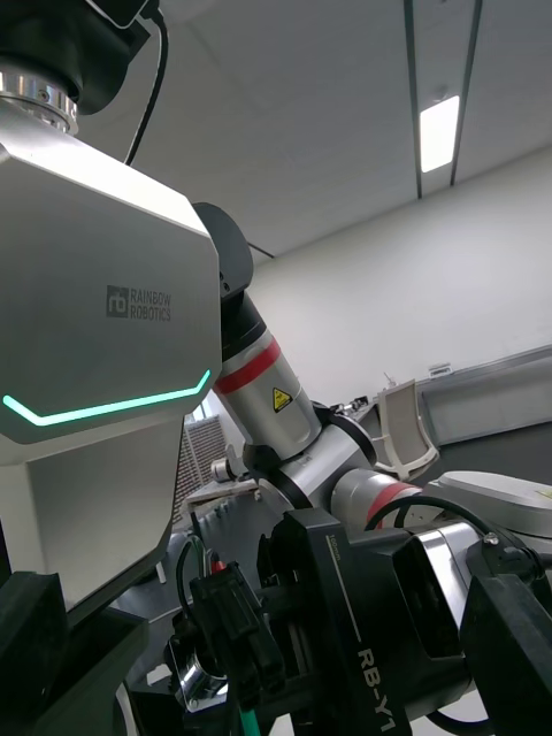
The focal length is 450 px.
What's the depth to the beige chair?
295.0 centimetres
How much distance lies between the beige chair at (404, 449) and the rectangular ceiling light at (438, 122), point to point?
267.7 centimetres
